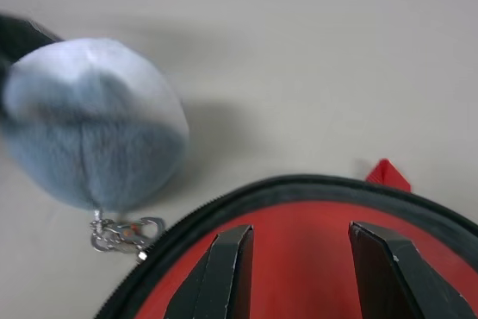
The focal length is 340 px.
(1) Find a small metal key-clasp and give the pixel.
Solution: (120, 234)
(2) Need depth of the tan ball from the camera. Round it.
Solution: The camera can't see the tan ball from here.
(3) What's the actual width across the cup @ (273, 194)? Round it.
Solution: This photo doesn't show any cup.
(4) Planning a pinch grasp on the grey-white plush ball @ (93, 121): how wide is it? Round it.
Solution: approximately 7 centimetres
